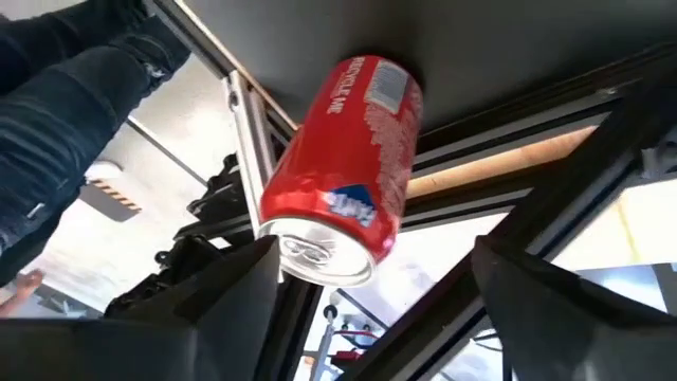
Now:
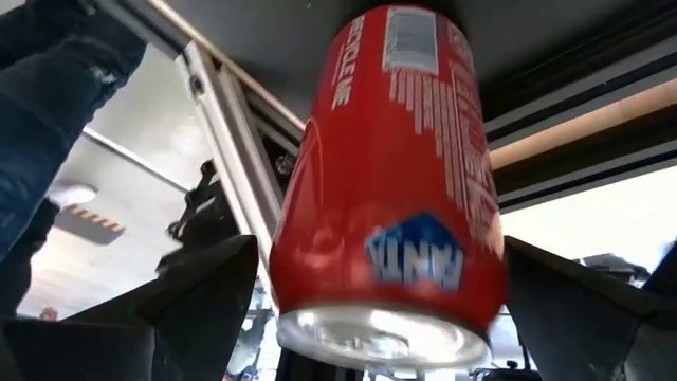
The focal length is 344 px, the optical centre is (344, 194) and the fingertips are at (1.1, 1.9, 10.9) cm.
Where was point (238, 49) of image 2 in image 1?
[266, 76]
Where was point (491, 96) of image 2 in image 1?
[425, 138]
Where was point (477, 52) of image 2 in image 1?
[426, 106]
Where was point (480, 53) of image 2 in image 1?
[428, 107]
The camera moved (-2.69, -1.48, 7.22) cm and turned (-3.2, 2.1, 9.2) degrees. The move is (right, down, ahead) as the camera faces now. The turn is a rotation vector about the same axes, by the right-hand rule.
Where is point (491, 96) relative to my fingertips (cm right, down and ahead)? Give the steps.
In image 1: (425, 138)
Lens distortion: small
Corrected for the turn = (425, 138) rotated by (3.2, -2.1, -9.2) degrees = (401, 107)
Disparity in x = 401 - 491 = -90 px
Pixels from centre = 401 - 344 = 57 px
Depth = (focal length · move right - pixels from centre · move ahead) / disparity = (344 · (-2.69) - 57 · 7.22) / (-90) = (-925.36 - 411.54) / (-90) = -1336.9 / (-90) = 14.9 cm
Right of the camera = (x - centre x) · depth / focal length = (491 - 344) · 14.9 / 344 = 6.4 cm
Down from the camera = (y - centre y) · depth / focal length = (96 - 194) · 14.9 / 344 = -4.2 cm
Offset = (right, down, depth) - fingertips = (6.4, -4.2, 14.9) - (1.1, 1.9, 10.9) = (5.3, -6.1, 4.0) cm
Would closing now pinch that exact spot? no
